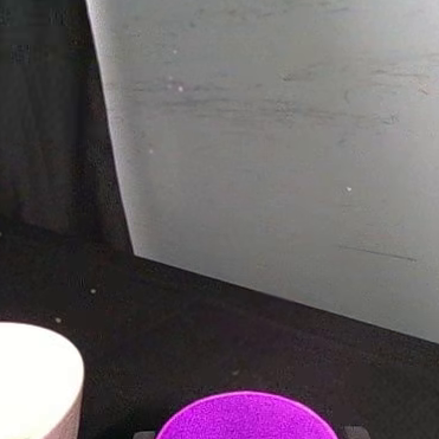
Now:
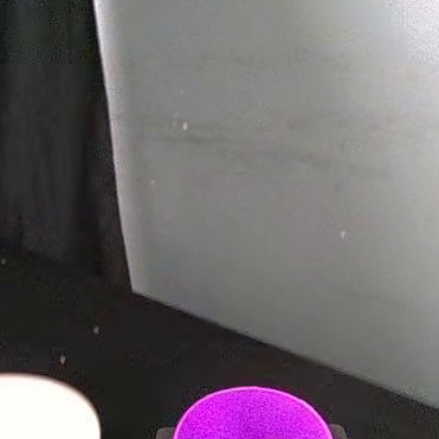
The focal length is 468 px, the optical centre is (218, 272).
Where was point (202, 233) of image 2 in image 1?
[204, 200]
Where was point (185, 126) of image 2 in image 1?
[180, 88]
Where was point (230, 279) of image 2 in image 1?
[234, 246]
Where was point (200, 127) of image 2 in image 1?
[196, 87]
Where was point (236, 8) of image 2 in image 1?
out of view
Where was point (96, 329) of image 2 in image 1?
[93, 290]
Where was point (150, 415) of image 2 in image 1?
[149, 371]
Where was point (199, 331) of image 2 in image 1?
[200, 288]
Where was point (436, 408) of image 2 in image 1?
out of view
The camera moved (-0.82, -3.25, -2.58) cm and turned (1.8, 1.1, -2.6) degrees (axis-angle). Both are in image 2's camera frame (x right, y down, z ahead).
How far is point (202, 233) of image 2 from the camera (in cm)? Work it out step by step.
Same point in image 1: (204, 200)
Lens distortion: small
With the camera's turn undone = (204, 200) rotated by (-1.8, -1.1, 2.6) degrees = (198, 214)
Disparity in y = 214 − 233 = -19 px
Pixels from centre = 214 − 272 = -58 px
Depth = (focal length × move down − pixels from centre × move ahead) ÷ disparity = (468 × (-3.25) − (-58) × (-2.58)) ÷ (-19) = (-1521 − 149.64) ÷ (-19) = -1670.64 ÷ (-19) = 87.9 cm
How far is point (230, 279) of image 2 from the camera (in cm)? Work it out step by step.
Same point in image 1: (234, 246)
Lens distortion: small
With the camera's turn undone = (234, 246) rotated by (-1.8, -1.1, 2.6) degrees = (226, 261)
Disparity in y = 261 − 279 = -18 px
Pixels from centre = 261 − 272 = -11 px
Depth = (focal length × move down − pixels from centre × move ahead) ÷ disparity = (468 × (-3.25) − (-11) × (-2.58)) ÷ (-18) = (-1521 − 28.38) ÷ (-18) = -1549.38 ÷ (-18) = 86.1 cm
